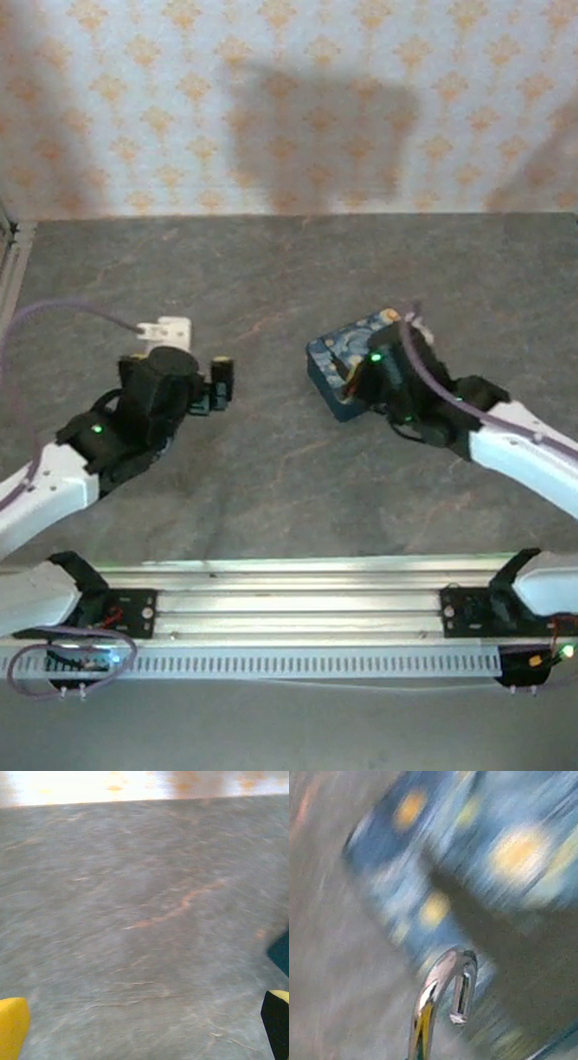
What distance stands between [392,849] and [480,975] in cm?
6.8

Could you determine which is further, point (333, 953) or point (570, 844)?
point (333, 953)

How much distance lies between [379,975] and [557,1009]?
14.8 centimetres

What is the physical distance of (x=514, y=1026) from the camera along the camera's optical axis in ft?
0.541

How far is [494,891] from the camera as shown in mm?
178

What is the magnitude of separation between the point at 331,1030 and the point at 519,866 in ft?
0.592

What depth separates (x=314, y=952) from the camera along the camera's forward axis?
31.7cm

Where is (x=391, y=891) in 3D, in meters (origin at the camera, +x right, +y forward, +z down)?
(-0.018, 0.202, -0.010)

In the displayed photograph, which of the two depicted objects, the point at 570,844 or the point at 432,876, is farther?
the point at 432,876

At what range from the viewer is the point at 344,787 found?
33.0 cm

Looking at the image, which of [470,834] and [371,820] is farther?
[371,820]

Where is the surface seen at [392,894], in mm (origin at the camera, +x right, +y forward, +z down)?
(-17, 201, -9)

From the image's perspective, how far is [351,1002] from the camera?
0.965 ft

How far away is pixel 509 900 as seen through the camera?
6.86 inches

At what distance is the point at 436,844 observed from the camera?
19.4cm

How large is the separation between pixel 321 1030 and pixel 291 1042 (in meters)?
0.027

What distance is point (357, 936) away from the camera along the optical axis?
301 mm

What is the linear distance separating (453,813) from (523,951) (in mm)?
64

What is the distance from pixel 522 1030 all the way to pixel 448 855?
0.073 metres

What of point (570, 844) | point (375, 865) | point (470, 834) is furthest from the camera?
point (375, 865)

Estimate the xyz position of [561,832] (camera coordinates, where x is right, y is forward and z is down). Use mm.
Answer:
(44, 170, -29)

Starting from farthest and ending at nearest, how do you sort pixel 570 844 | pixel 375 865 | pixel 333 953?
1. pixel 333 953
2. pixel 375 865
3. pixel 570 844

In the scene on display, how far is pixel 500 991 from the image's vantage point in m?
0.170
